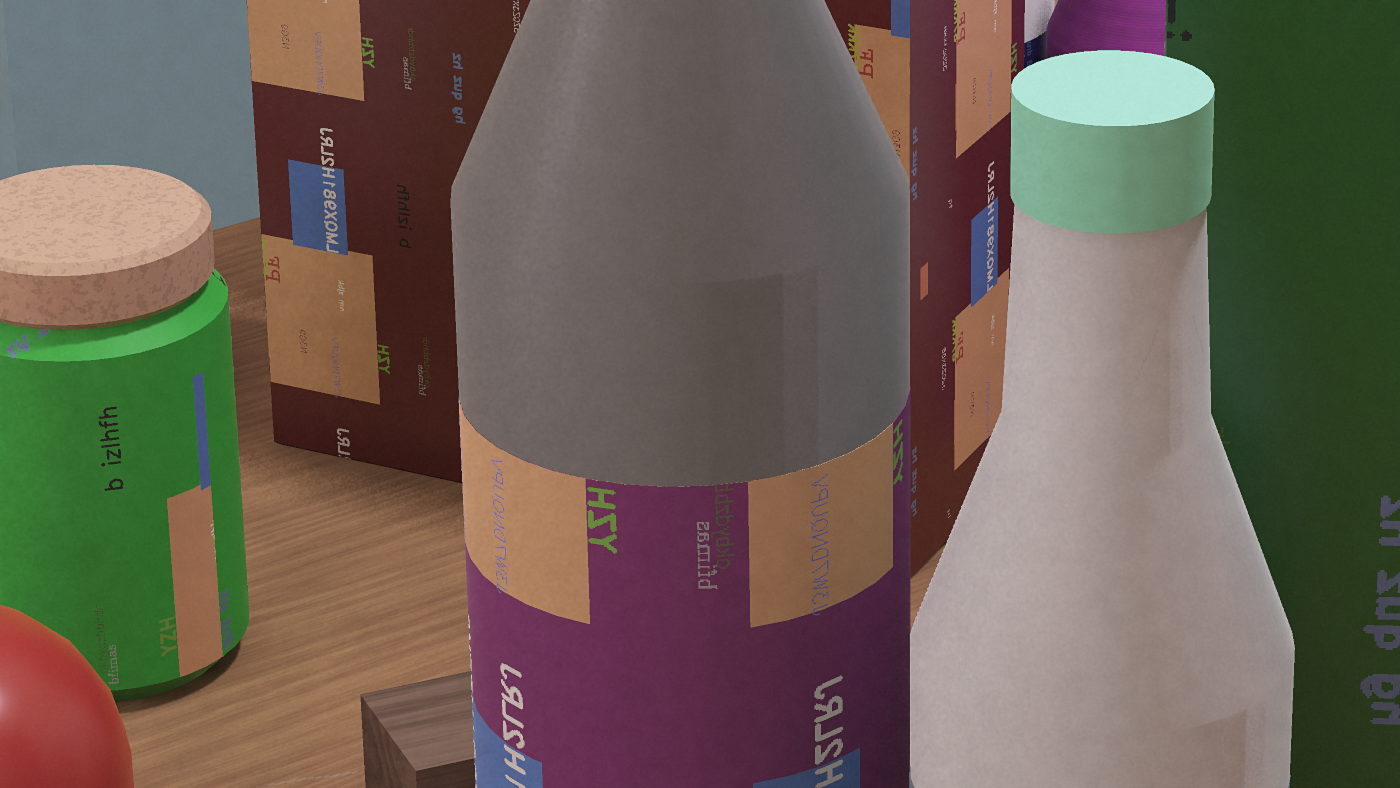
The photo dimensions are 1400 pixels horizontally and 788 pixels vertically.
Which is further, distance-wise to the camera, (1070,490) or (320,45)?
(320,45)

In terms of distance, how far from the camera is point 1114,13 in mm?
1079

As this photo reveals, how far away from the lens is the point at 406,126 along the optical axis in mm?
1083

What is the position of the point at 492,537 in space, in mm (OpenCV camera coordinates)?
(-35, 24, 803)

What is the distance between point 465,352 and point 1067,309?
124 millimetres

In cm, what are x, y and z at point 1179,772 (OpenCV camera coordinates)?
(7.3, 5.7, 73.2)

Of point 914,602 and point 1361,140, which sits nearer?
point 1361,140

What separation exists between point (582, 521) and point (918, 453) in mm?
283

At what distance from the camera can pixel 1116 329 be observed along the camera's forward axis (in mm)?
715

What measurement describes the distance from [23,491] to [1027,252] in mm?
342

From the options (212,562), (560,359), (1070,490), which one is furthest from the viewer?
(212,562)

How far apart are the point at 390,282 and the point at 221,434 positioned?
9.9 cm

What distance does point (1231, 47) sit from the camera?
759 mm

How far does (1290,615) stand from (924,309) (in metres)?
0.257

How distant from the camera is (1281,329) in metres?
0.780

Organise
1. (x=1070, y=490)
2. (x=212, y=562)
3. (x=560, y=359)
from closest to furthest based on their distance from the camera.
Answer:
(x=1070, y=490), (x=560, y=359), (x=212, y=562)

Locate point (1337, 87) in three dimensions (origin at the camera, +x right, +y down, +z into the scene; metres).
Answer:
(0.101, -0.048, 0.761)

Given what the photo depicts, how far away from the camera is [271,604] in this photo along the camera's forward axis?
3.494 ft

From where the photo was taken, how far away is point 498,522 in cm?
79.9

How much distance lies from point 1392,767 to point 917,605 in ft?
0.841

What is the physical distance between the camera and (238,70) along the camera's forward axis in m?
2.456

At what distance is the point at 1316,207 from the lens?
77.0 cm
